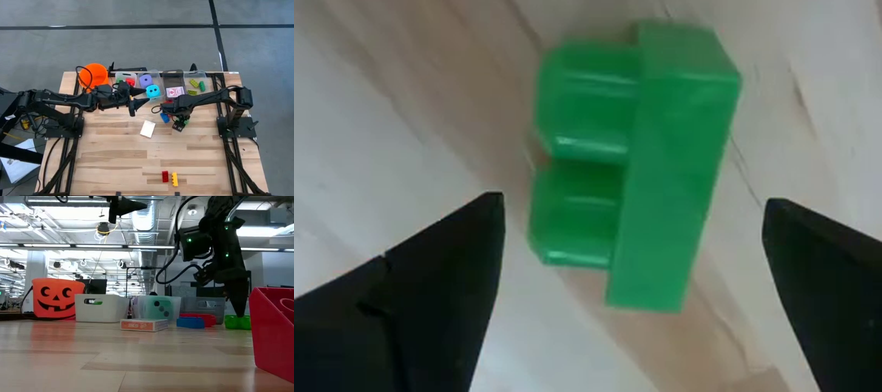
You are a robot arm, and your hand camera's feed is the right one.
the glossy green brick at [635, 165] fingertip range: 1.4 centimeters
